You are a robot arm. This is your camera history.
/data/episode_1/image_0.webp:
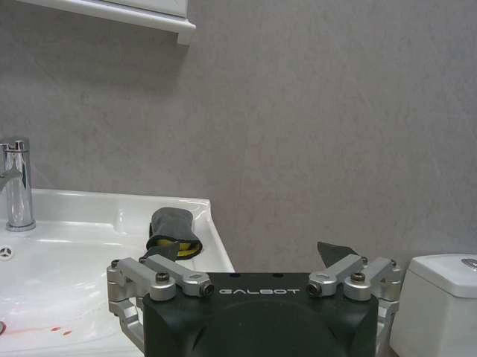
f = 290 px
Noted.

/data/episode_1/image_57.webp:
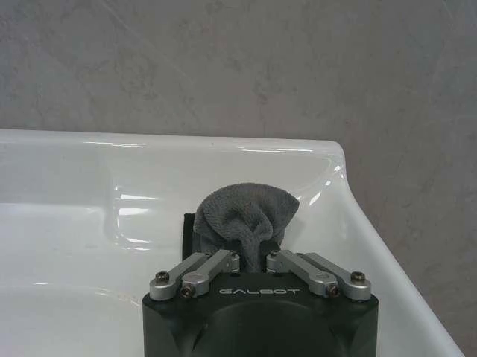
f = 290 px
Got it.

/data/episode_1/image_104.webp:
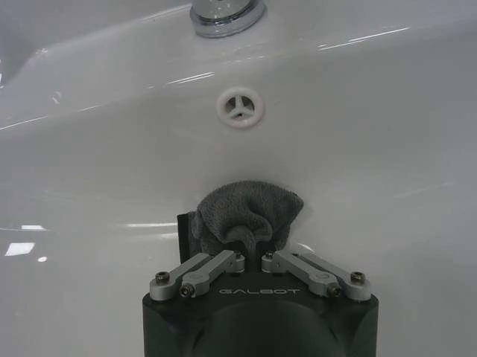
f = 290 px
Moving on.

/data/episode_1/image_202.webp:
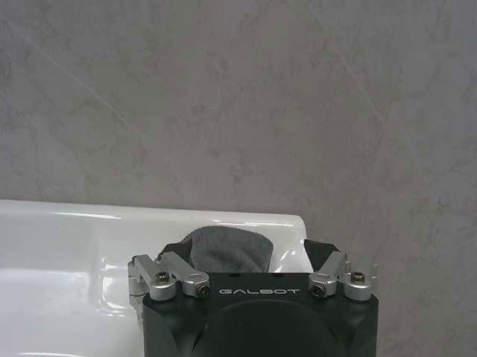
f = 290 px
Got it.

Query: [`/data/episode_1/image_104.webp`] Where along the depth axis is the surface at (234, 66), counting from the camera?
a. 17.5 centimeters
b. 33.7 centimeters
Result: a
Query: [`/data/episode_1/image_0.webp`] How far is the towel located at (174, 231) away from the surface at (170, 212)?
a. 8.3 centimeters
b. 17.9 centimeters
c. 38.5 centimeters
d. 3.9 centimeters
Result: a
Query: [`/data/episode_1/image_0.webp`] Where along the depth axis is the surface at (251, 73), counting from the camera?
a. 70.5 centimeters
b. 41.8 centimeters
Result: a
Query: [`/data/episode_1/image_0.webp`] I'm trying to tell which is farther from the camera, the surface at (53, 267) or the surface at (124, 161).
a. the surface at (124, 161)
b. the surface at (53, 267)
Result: a
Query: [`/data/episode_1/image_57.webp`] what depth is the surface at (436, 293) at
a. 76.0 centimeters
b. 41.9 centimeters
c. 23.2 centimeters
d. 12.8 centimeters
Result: b
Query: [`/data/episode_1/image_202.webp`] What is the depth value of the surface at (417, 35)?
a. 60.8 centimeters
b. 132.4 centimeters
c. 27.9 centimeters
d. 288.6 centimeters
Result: c
